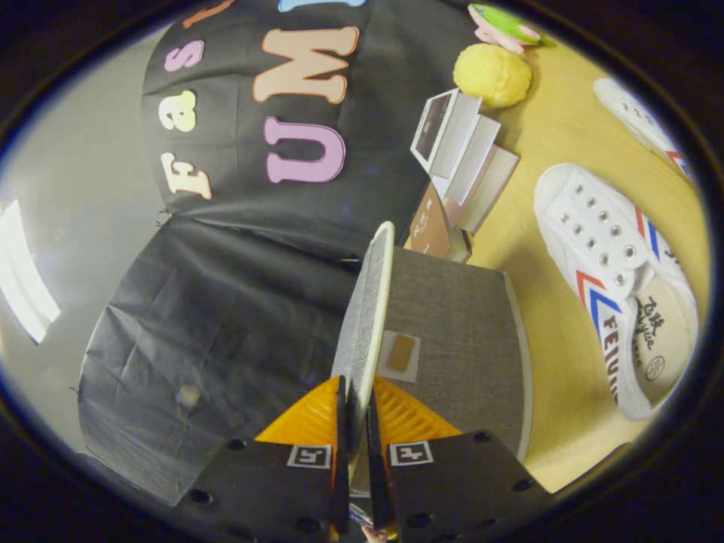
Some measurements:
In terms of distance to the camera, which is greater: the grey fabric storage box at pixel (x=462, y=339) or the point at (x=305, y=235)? Of the two, the grey fabric storage box at pixel (x=462, y=339) and the point at (x=305, y=235), the farther is the point at (x=305, y=235).
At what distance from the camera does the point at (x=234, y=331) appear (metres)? The point at (x=234, y=331) has a depth from the camera of 0.809 m.
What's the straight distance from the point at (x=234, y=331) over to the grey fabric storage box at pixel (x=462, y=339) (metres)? In the real scene, the point at (x=234, y=331) and the grey fabric storage box at pixel (x=462, y=339) are separated by 0.857 m, point to point.
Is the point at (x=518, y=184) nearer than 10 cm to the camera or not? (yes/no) No
